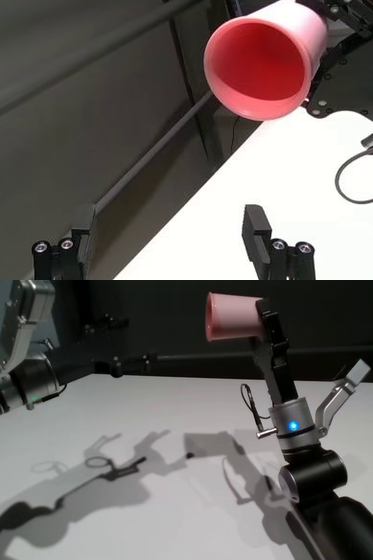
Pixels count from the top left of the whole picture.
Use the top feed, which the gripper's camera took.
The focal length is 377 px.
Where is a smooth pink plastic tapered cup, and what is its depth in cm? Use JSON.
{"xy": [265, 60], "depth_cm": 27.4}
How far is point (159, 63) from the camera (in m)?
1.426
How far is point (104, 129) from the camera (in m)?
1.187
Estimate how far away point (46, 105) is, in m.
0.999
